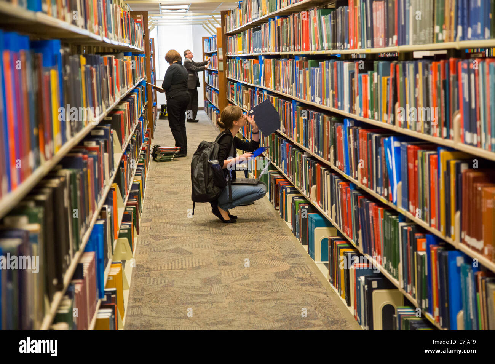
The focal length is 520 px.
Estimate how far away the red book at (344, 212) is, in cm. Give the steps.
Edges: (345, 182), (347, 235)
Physical span ≈ 34.2 cm
Span in pixels = √((347 - 345)² + (235 - 182)²) = 53 px
Distance from the camera = focal length · physical span / span in pixels = 520 · 34.2 / 53 = 335.5 cm
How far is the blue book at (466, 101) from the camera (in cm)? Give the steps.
Edges: (464, 59), (466, 143)
Physical span ≈ 29.3 cm
Span in pixels = √((466 - 464)² + (143 - 59)²) = 84 px
Distance from the camera = focal length · physical span / span in pixels = 520 · 29.3 / 84 = 181.4 cm
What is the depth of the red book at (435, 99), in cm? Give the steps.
Edges: (434, 61), (434, 136)
Physical span ≈ 29.2 cm
Span in pixels = 136 - 61 = 75 px
Distance from the camera = focal length · physical span / span in pixels = 520 · 29.2 / 75 = 202.5 cm
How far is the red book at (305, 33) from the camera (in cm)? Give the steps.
Edges: (304, 11), (305, 50)
Physical span ≈ 31.7 cm
Span in pixels = √((305 - 304)² + (50 - 11)²) = 39 px
Distance from the camera = focal length · physical span / span in pixels = 520 · 31.7 / 39 = 422.7 cm
